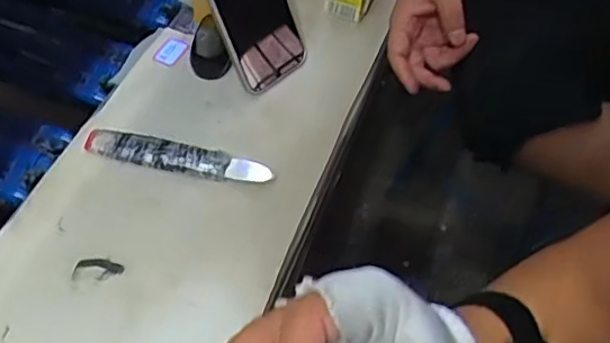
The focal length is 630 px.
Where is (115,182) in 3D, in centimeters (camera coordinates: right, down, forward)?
(-16.3, 1.0, 53.7)

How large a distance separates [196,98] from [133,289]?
19.6 centimetres

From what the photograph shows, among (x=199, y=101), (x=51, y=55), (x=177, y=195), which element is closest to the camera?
(x=177, y=195)

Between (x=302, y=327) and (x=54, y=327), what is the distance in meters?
0.26

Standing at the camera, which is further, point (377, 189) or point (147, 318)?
point (377, 189)

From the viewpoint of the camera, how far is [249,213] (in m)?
0.54

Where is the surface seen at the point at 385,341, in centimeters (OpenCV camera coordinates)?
(3.8, 8.0, 30.3)

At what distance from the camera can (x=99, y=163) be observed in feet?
1.79

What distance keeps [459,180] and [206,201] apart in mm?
934

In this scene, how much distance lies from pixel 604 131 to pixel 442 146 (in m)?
0.68

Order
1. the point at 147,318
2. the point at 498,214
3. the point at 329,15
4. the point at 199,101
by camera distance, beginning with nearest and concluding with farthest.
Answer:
1. the point at 147,318
2. the point at 199,101
3. the point at 329,15
4. the point at 498,214

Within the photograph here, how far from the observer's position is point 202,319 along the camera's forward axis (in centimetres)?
47.9

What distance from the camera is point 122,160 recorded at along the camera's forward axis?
0.55m

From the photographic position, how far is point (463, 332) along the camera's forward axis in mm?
347

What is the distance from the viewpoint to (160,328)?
18.66 inches

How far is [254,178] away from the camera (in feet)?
1.79

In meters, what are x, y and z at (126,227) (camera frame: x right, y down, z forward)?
(-0.148, 0.046, 0.518)

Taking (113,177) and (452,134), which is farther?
(452,134)

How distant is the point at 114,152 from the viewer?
0.55m

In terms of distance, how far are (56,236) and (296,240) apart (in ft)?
0.64

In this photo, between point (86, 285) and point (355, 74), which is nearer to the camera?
point (86, 285)

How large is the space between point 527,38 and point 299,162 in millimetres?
472

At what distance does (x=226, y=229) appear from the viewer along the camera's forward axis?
52.5cm
